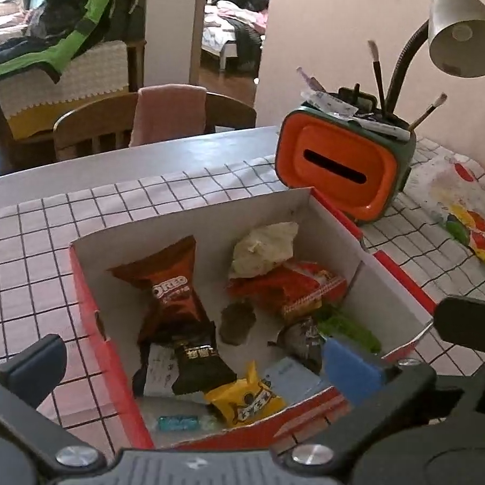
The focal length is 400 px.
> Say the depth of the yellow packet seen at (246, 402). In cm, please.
31.9 cm.
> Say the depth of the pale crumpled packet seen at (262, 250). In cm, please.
41.6 cm.
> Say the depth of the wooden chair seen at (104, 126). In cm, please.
84.0 cm.
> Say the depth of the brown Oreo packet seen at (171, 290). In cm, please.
37.7 cm.
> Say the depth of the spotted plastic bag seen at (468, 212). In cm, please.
61.2 cm.
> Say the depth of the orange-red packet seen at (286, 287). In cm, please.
39.8 cm.
